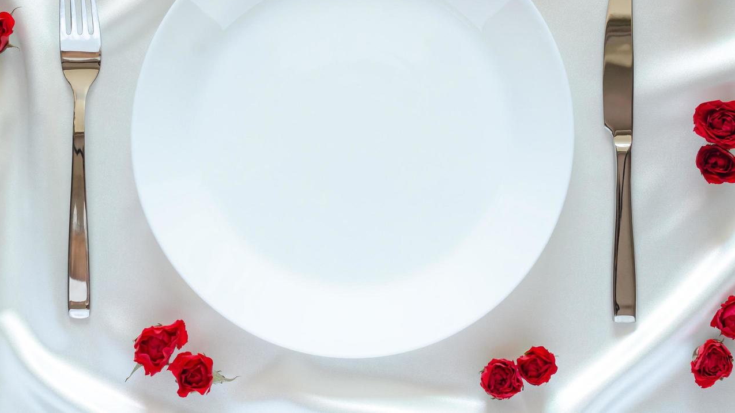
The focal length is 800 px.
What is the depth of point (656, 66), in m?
0.501
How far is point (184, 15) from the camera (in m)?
0.471
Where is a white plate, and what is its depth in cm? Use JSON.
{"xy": [351, 135], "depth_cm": 49.0}
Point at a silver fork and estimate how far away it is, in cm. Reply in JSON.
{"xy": [79, 80], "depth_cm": 49.4}
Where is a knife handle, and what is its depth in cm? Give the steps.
Pixel: (623, 237)
Edges: (623, 133), (625, 321)
Size in pixels = sqrt((625 - 623)^2 + (321 - 133)^2) = 188 px
Actual size ≈ 11.5 cm
Distance = focal length * actual size / size in pixels = 800 * 11.5 / 188 = 48.9 cm
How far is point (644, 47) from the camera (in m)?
0.502
